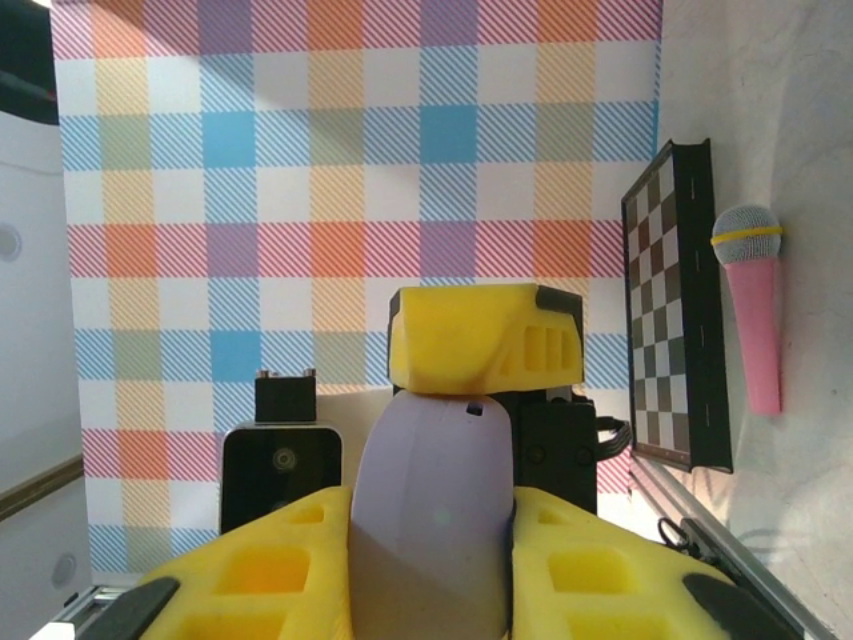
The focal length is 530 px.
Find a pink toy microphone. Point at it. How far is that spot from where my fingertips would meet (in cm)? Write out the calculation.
Where the fingertips would meet: at (428, 519), depth: about 9.3 cm
Pink toy microphone: at (748, 232), depth: about 42.6 cm
Ahead = object depth - fingertip depth = 42.6 - 9.3 = 33.3 cm
Right of the fingertips: about 26.8 cm
Down from the fingertips: about -10.8 cm
Straight-line distance = sqrt(ahead^2 + right^2 + down^2) = sqrt(33.3^2 + 26.8^2 + (-10.8)^2) = 44.1 cm
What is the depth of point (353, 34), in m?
0.801
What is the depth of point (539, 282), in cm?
81.2
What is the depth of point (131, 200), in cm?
86.4
